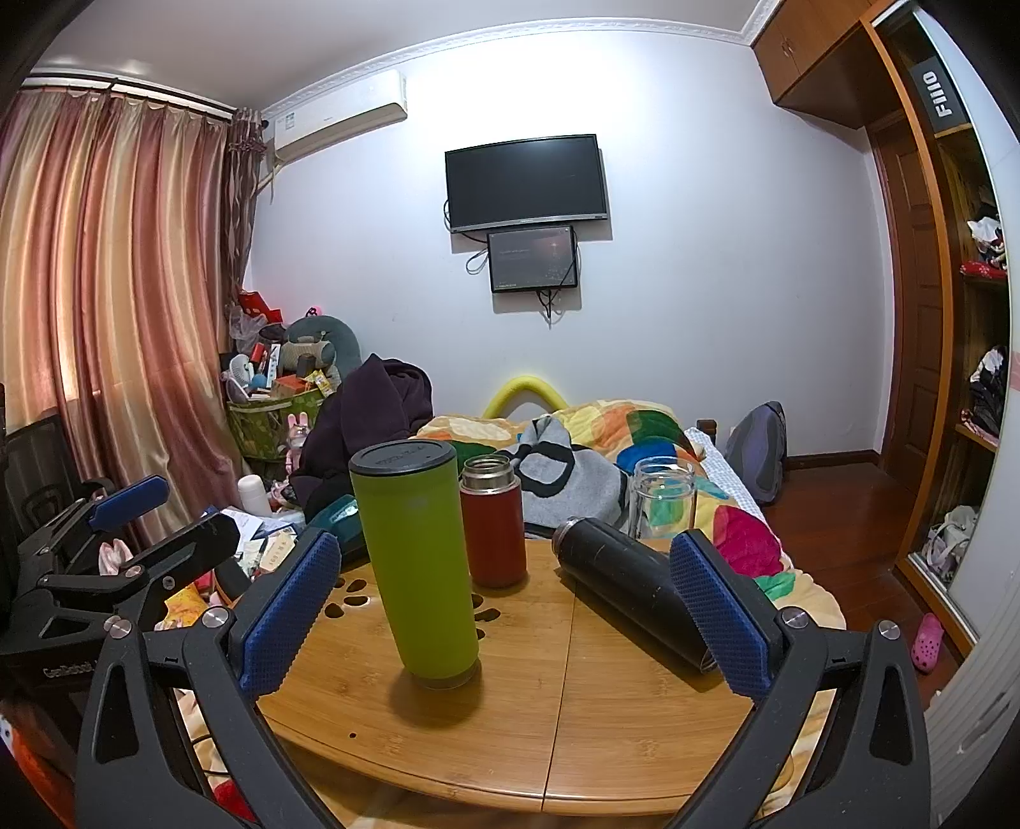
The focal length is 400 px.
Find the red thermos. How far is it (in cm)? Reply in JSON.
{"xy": [494, 520], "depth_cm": 35.7}
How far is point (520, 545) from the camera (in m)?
0.38
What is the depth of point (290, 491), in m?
1.06
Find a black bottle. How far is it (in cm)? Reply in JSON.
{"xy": [630, 586], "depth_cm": 28.9}
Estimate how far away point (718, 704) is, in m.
0.20
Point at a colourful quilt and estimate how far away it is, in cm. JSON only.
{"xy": [637, 439], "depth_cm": 95.7}
